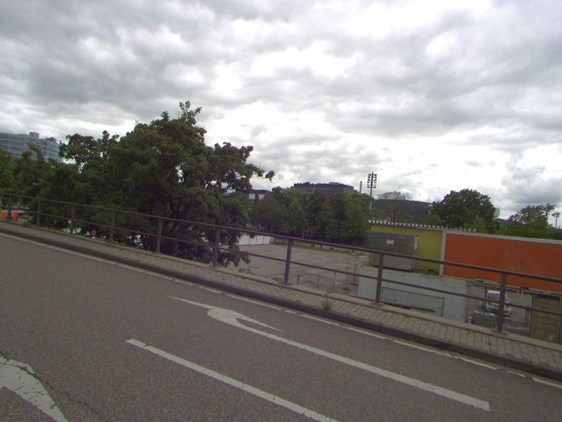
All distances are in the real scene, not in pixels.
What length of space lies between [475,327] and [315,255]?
4321cm

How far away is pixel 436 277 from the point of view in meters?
20.4

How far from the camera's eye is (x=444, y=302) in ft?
66.2

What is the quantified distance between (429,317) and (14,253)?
20.1m

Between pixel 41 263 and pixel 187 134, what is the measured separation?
249 inches

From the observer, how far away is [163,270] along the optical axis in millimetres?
8048

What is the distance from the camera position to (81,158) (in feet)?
53.4

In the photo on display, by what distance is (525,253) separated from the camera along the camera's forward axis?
18698 mm

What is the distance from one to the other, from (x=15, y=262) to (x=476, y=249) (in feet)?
68.0

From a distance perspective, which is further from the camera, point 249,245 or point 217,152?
point 249,245

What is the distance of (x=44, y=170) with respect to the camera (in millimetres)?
14496

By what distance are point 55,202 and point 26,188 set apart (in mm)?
2316

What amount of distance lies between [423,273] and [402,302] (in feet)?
7.81

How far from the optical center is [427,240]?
2304 centimetres

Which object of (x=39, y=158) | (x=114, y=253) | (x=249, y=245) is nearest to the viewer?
(x=114, y=253)

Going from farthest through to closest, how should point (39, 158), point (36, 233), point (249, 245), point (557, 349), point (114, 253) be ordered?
point (249, 245) > point (557, 349) > point (39, 158) > point (36, 233) > point (114, 253)

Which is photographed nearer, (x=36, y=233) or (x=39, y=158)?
(x=36, y=233)

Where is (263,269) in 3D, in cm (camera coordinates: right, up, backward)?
(-196, -628, -3839)

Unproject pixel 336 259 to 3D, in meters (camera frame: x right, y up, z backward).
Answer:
(9.57, -8.12, -60.08)

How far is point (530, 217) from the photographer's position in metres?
67.0

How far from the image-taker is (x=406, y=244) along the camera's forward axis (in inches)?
836

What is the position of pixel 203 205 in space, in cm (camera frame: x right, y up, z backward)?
(-242, 17, -1073)

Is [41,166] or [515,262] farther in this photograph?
[515,262]
